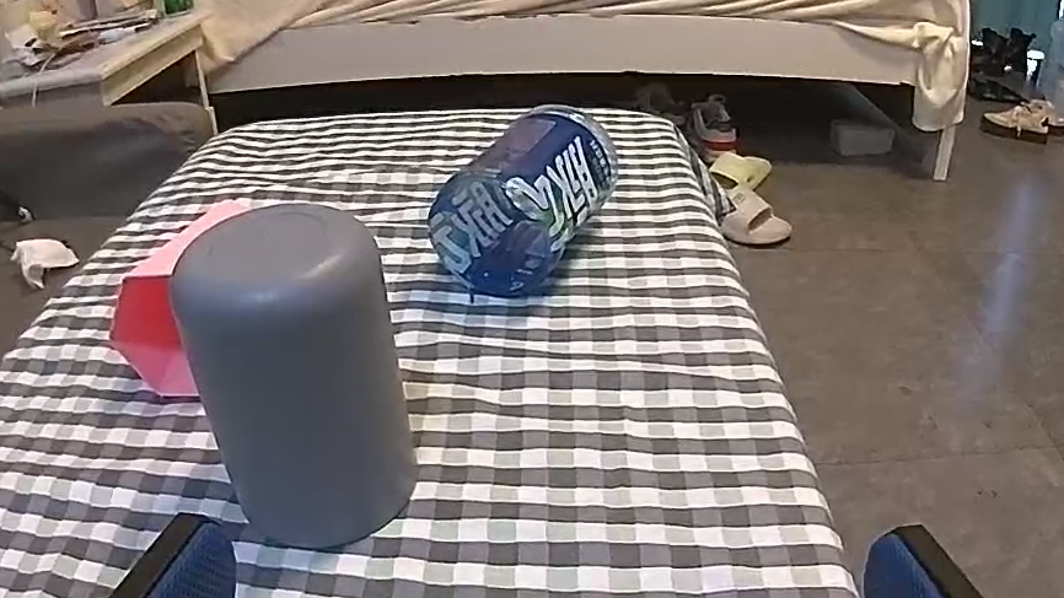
Operator: How wide is the blue bottle, for grasping purposes? I need it in mm. No need to be exact.
Robot: about 61 mm
Operator: What's the camera's distance to the blue bottle? I need it in mm. No need to be exact.
Robot: about 347 mm
